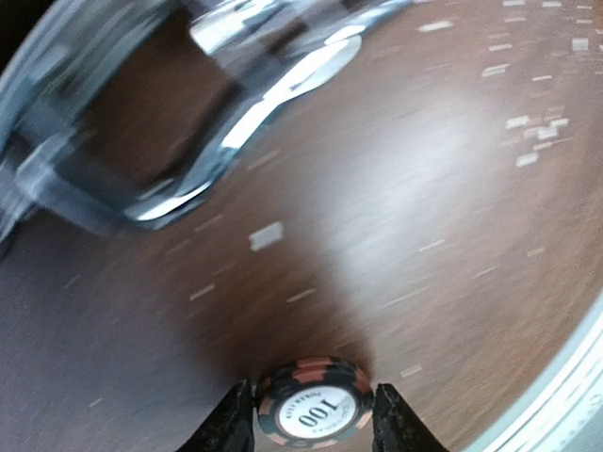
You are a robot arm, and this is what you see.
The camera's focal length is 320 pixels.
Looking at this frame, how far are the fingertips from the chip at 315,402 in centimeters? 0.6 centimetres.
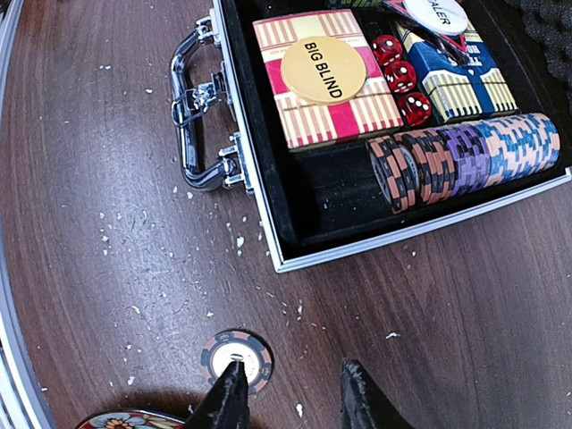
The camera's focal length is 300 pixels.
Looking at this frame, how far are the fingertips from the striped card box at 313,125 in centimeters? 11.5 centimetres.
